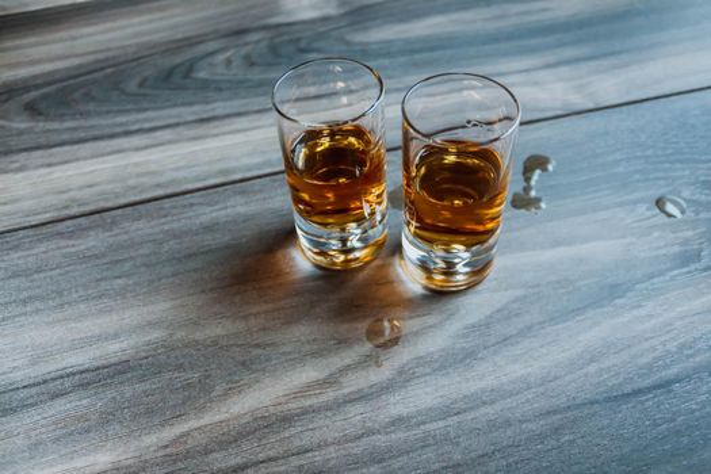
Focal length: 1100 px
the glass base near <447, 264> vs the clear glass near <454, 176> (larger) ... the clear glass
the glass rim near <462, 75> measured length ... 4.8 centimeters
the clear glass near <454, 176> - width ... 4.6 centimeters
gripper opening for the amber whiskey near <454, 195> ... 4.4 centimeters
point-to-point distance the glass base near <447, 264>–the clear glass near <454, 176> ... 4.1 centimeters
